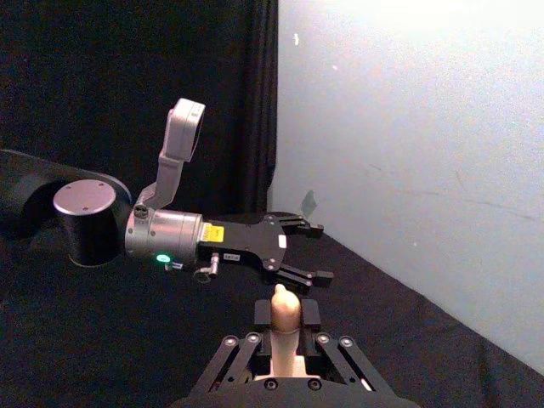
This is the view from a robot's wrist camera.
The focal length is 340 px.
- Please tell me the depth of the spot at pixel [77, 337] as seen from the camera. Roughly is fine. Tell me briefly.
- The camera is 39 cm from the spot at pixel [77, 337].
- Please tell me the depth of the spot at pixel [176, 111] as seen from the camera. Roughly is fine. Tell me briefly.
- The camera is 27 cm from the spot at pixel [176, 111].
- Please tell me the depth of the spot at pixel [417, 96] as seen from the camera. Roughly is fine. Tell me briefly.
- The camera is 54 cm from the spot at pixel [417, 96].
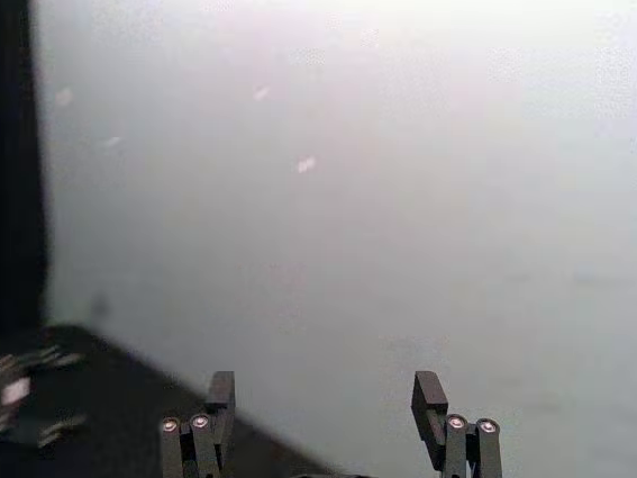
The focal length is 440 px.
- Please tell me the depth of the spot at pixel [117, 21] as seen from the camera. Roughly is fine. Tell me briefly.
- The camera is 73 cm from the spot at pixel [117, 21].
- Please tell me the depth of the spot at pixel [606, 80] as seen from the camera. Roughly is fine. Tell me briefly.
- The camera is 35 cm from the spot at pixel [606, 80].
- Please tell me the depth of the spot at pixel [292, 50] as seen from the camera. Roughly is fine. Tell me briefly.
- The camera is 53 cm from the spot at pixel [292, 50].
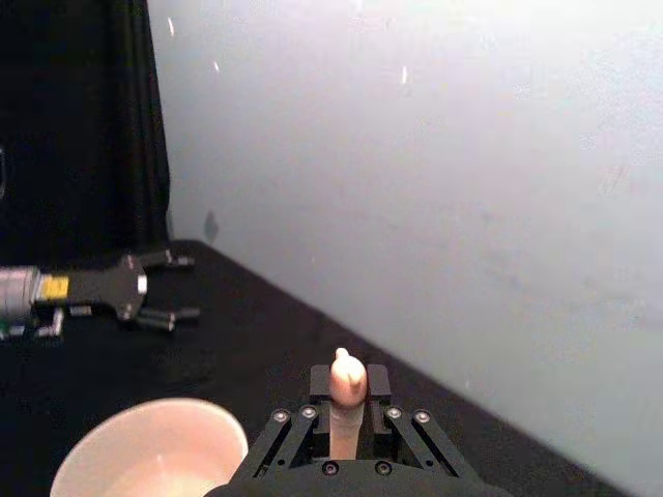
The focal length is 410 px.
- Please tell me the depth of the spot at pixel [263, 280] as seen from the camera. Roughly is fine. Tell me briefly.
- The camera is 76 cm from the spot at pixel [263, 280].
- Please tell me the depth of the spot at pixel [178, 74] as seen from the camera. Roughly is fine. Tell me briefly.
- The camera is 87 cm from the spot at pixel [178, 74].
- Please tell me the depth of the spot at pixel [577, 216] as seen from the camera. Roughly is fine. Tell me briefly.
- The camera is 37 cm from the spot at pixel [577, 216].
